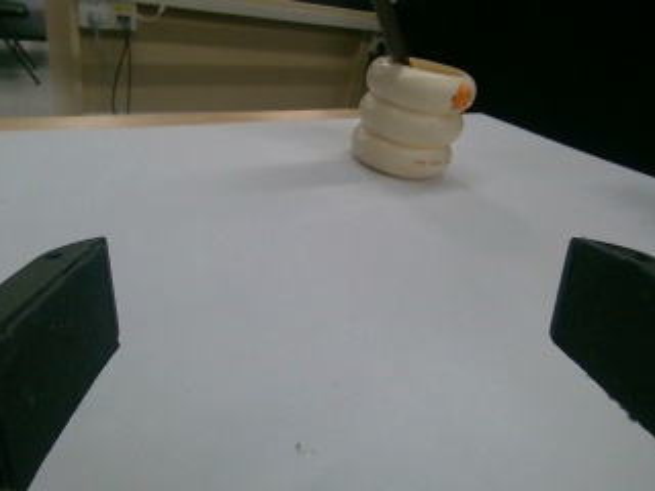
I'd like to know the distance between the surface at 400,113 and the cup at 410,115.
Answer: 1 centimeter
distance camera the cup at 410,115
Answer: I'd say 41 centimeters.
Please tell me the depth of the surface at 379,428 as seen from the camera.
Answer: The camera is 19 centimeters from the surface at 379,428.
